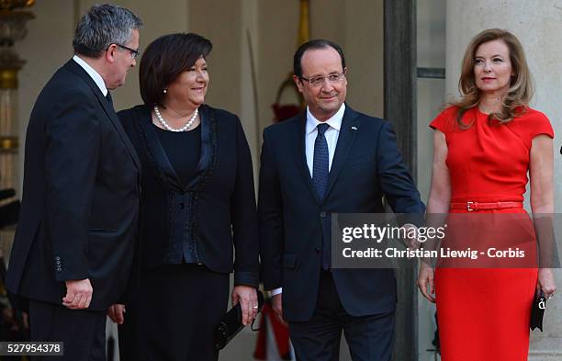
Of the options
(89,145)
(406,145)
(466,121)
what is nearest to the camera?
(89,145)

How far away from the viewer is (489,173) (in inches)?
348

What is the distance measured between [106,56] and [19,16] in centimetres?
752

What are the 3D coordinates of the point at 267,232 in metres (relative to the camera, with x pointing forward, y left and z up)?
(8.88, 0.05, -0.21)

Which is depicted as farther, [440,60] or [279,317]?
[440,60]

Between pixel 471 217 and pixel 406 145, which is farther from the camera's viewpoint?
pixel 406 145

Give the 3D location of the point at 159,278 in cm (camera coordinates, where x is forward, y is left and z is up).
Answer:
(873, 47, -38)

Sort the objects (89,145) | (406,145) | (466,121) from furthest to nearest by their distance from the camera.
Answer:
1. (406,145)
2. (466,121)
3. (89,145)

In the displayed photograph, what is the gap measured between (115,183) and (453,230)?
1.72 m

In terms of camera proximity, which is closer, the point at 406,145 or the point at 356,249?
the point at 356,249

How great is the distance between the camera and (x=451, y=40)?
36.2ft

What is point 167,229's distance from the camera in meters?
8.65

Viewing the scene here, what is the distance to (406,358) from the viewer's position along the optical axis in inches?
470

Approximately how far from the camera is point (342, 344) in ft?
36.9

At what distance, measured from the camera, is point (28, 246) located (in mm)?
7832

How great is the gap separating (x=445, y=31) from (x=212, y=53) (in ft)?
17.4

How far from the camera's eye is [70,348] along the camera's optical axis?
7812 millimetres

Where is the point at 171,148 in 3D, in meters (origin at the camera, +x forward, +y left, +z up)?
(8.77, 0.43, 0.13)

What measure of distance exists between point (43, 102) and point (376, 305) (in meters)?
1.58

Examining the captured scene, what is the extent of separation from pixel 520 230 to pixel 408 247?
19.5 inches

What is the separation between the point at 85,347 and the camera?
787 cm

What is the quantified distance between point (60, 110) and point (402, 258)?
4.18 metres

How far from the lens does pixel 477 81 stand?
9.03 meters
